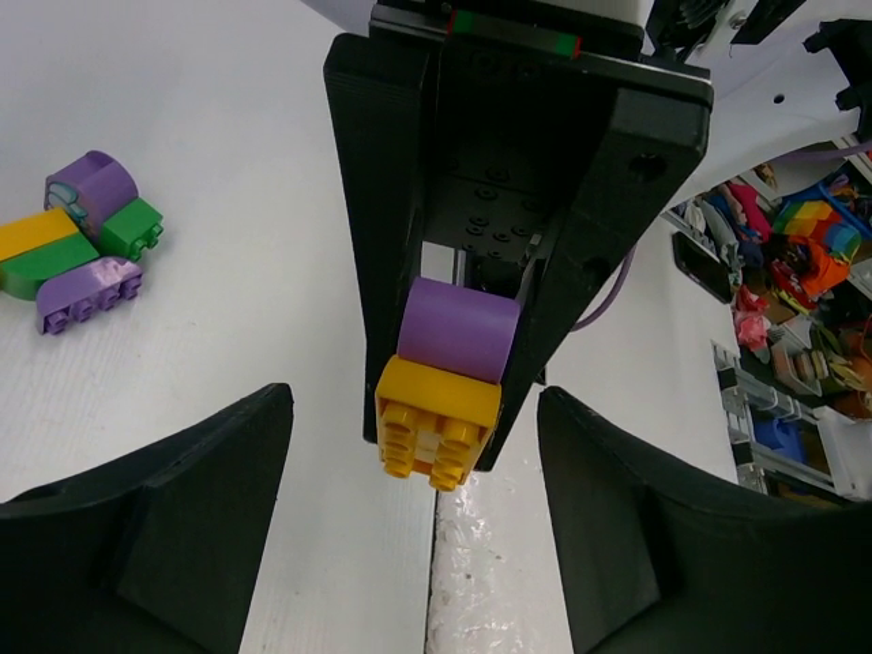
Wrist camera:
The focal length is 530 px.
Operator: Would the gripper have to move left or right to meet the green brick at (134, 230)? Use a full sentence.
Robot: Relative to the end effector, the green brick at (134, 230) falls on the left.
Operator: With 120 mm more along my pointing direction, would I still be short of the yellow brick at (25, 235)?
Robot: yes
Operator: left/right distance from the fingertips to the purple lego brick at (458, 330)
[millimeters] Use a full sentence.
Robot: The lateral move that lines the hand up with the purple lego brick at (458, 330) is 13 mm right.
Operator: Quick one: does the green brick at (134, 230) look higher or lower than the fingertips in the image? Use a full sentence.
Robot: The green brick at (134, 230) is higher in the image.
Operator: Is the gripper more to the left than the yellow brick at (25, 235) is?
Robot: no
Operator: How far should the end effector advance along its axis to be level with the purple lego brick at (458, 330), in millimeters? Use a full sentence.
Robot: Moving straight along its axis, the tool tip reaches the level of the purple lego brick at (458, 330) after 13 mm.
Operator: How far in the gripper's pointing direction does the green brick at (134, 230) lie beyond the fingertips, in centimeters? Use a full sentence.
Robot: Counting only the direction the gripper points, the green brick at (134, 230) is ahead of the jaw tips by 17.5 cm.
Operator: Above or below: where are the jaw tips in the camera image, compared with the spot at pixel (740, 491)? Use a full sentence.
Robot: The jaw tips appear above the spot at pixel (740, 491) in the camera image.
